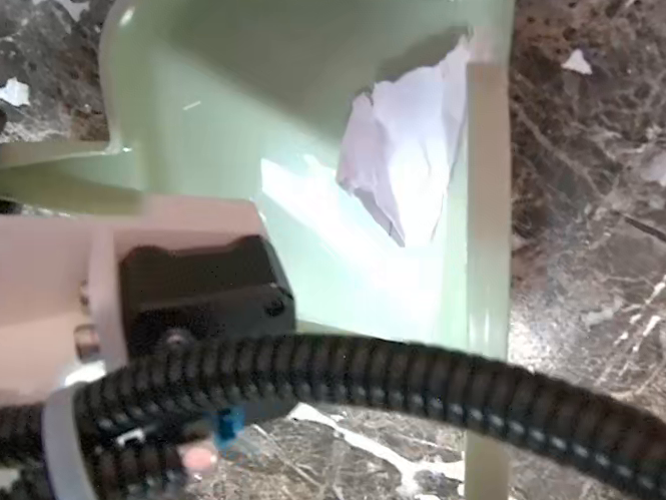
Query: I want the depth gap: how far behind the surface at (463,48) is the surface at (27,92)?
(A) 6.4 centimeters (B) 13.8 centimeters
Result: (A) 6.4 centimeters
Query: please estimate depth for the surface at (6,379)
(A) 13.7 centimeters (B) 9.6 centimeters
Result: (A) 13.7 centimeters
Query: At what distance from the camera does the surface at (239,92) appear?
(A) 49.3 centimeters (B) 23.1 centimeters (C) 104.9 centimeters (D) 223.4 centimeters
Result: (B) 23.1 centimeters
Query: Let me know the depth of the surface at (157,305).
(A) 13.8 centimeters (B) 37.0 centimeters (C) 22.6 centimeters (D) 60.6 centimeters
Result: (A) 13.8 centimeters
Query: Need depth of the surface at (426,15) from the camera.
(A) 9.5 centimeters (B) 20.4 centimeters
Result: (B) 20.4 centimeters
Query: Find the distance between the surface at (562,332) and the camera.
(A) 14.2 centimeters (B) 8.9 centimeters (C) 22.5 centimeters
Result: (C) 22.5 centimeters
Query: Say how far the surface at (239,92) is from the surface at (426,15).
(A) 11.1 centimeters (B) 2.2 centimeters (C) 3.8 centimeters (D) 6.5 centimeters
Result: (D) 6.5 centimeters
